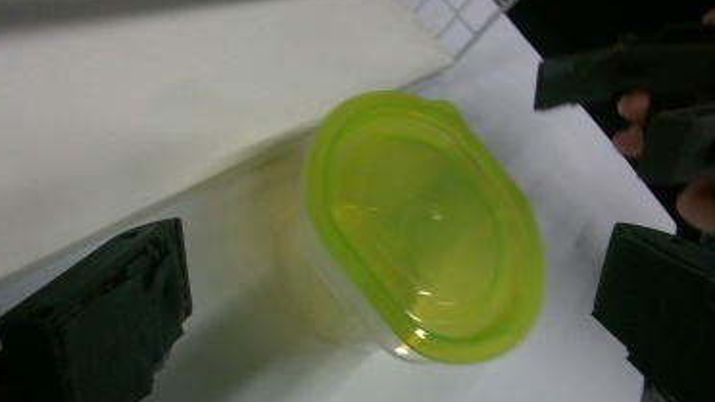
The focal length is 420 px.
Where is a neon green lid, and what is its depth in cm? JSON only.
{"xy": [419, 212], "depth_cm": 15.1}
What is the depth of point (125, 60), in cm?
16.6
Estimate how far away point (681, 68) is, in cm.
19.1
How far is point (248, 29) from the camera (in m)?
0.209
